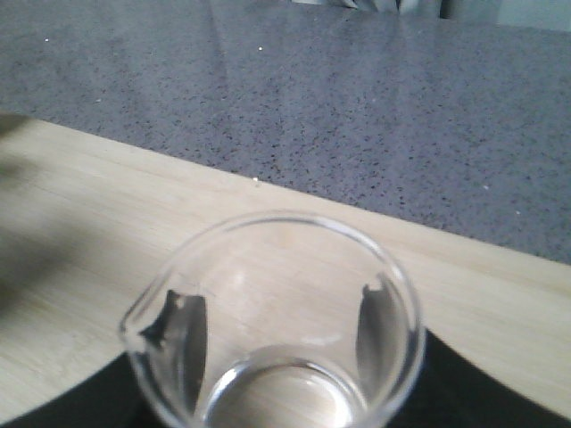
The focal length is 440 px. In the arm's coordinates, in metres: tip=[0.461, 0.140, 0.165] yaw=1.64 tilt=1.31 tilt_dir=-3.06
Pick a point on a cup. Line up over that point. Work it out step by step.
Cup: pixel (280, 321)
Where the gripper would land: (295, 357)
Offset right in the picture ≈ -0.004 m
Offset up in the picture ≈ 0.010 m
Picture right, in the arm's axes = (cos(yaw), sin(yaw)) = (cos(1.64), sin(1.64)) = (-0.069, 0.998)
Picture up, in the arm's axes = (-sin(yaw), cos(yaw)) = (-0.998, -0.069)
Move = offset right * picture right + offset up * picture up = -0.004 * (-0.069, 0.998) + 0.010 * (-0.998, -0.069) = (-0.010, -0.005) m
Target = tip + move = (0.461, 0.140) + (-0.010, -0.005) = (0.451, 0.135) m
Distance to move = sqrt((-0.010)^2 + (-0.005)^2) = 0.011 m
Lined up before moving (within 0.02 m)? 0.011 < 0.02, so yes
